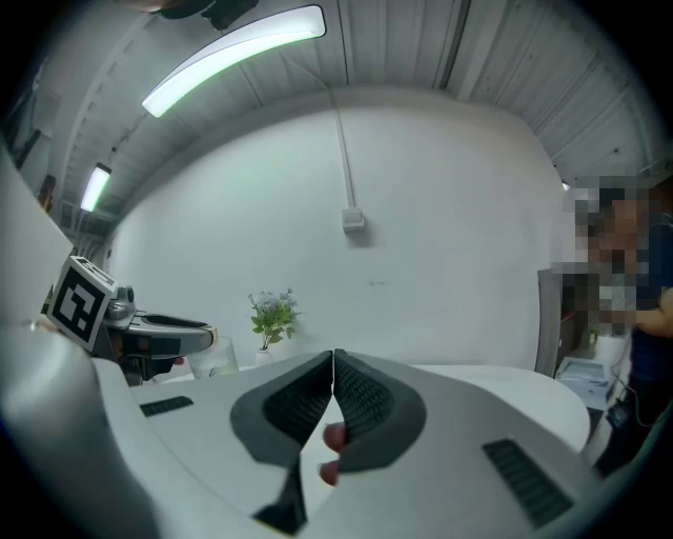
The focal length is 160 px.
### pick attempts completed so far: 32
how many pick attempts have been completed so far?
32 pick attempts

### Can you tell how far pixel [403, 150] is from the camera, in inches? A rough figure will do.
~25 inches

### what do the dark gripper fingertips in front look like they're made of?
black rubber or plastic

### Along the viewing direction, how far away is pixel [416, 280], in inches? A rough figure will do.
~22 inches

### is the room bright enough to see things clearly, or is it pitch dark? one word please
bright

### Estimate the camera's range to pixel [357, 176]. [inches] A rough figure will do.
~25 inches

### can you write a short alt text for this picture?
a fisheye view past a gripper's dark jaws toward a white table with a potted plant against a plain wall.

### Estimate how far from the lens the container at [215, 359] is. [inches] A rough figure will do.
~6 inches

